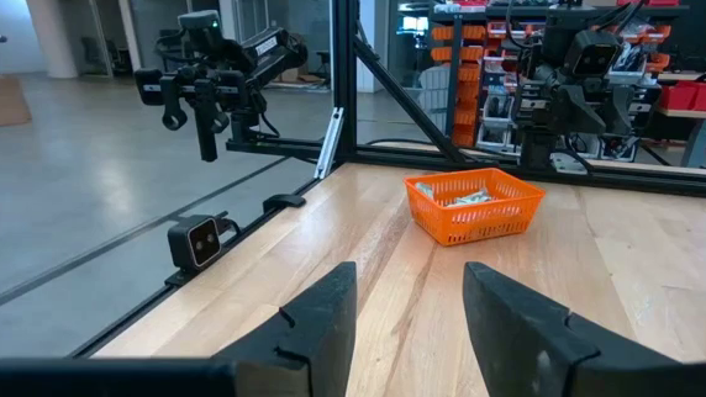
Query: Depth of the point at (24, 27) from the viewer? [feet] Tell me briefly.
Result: About 15.9 ft.
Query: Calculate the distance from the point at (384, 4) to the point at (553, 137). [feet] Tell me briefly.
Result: Straight line: 13.8 ft.
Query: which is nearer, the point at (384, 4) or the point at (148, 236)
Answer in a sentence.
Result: It looks like the point at (148, 236) is nearer.
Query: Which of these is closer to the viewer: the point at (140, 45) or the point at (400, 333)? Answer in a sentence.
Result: It looks like the point at (400, 333) is nearer.
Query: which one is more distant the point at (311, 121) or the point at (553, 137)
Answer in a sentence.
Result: It's the point at (311, 121).
